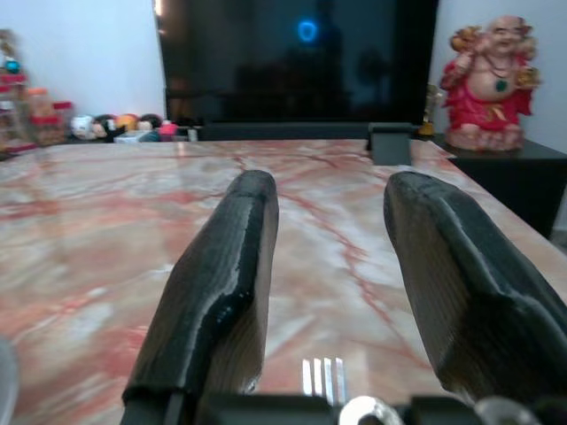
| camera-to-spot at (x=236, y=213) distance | 7.0 cm. |
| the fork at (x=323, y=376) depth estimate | 20.5 cm. |
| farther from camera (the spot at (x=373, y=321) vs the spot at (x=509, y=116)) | The spot at (x=509, y=116). |
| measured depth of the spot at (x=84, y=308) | 26.9 cm. |
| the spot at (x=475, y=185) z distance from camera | 50.9 cm. |
